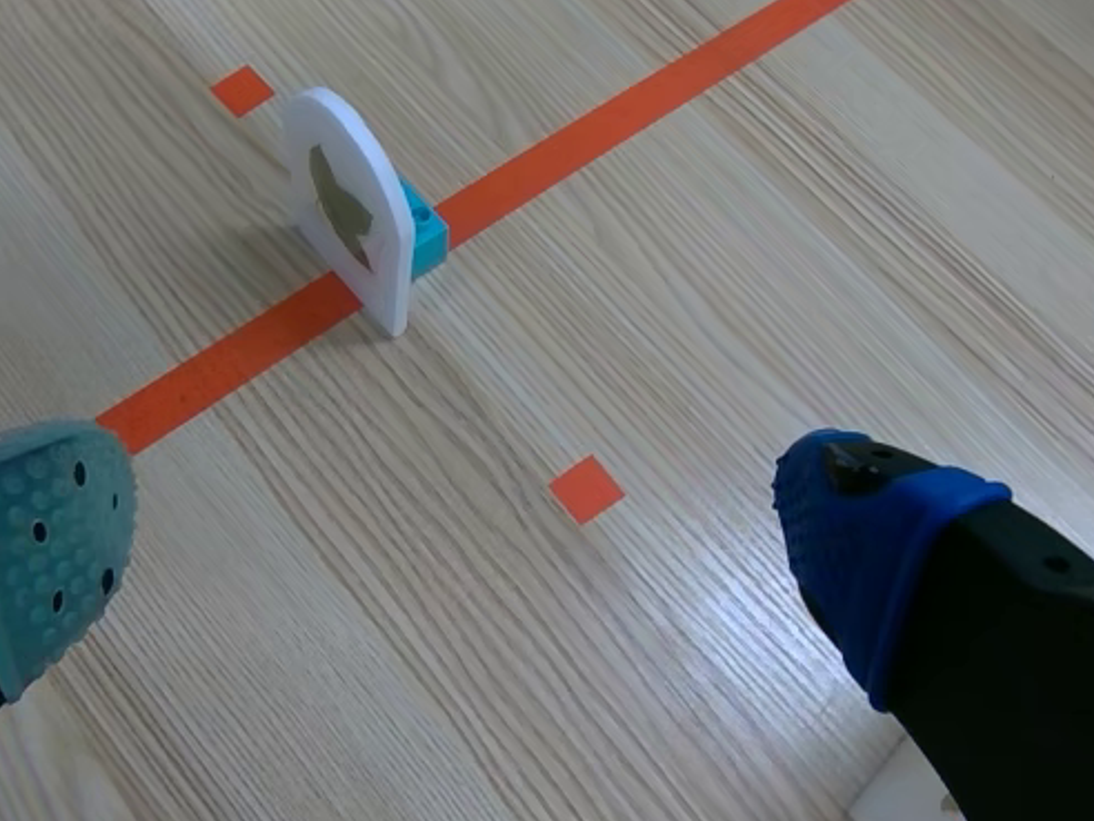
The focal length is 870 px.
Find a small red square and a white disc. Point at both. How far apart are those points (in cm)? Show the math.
Small red square: pixel (583, 488), depth ≈ 30.8 cm
White disc: pixel (347, 196), depth ≈ 27.6 cm
Difference in the image plane ≈ 12.1 cm
Depth difference = 30.8 − 27.6 = 3.2 cm
Total distance = √(difference in the image plane² + depth difference²) = √(12.1² + 3.2²) = 12.5 cm
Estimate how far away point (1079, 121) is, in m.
0.391
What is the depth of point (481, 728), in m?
0.277
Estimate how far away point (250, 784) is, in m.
0.265
